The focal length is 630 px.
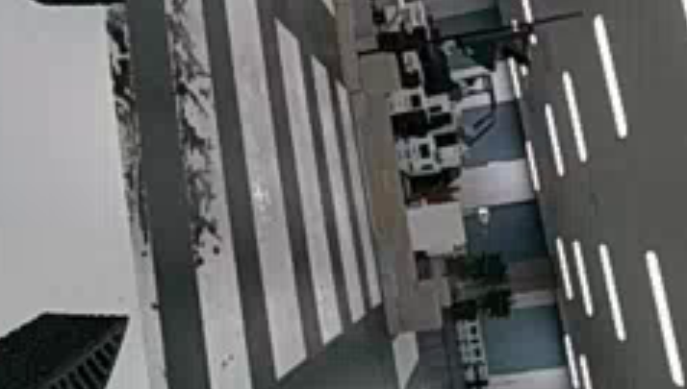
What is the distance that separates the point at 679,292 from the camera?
17.861ft

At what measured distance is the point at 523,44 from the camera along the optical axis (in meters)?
6.459

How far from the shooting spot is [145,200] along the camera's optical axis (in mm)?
2215

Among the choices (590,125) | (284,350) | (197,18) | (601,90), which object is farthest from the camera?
(590,125)

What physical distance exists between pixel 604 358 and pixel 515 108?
6.921 meters

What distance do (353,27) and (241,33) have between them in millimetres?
3592

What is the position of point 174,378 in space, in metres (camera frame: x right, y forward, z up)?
(-0.588, 2.227, -0.641)

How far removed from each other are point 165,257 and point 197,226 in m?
0.311

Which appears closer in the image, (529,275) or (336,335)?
(336,335)

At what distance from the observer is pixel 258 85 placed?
12.140 ft

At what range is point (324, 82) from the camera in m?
5.560

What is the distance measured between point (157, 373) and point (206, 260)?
1.952ft

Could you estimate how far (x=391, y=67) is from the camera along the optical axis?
6951 mm

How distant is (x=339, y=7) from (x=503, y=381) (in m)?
10.792

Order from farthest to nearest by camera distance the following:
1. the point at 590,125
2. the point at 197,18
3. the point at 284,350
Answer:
the point at 590,125
the point at 284,350
the point at 197,18

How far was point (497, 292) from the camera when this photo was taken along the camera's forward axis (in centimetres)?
1489.3

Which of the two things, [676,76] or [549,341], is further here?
[549,341]

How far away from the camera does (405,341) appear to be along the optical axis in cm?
772.9

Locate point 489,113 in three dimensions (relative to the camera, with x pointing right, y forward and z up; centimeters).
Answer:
(309.4, 1322.6, 173.2)

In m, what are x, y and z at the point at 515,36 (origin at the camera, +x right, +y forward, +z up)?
(1.791, 6.436, 1.663)

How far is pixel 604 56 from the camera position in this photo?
623.7cm

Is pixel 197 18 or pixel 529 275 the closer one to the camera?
pixel 197 18

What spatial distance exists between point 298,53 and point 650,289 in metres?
4.314
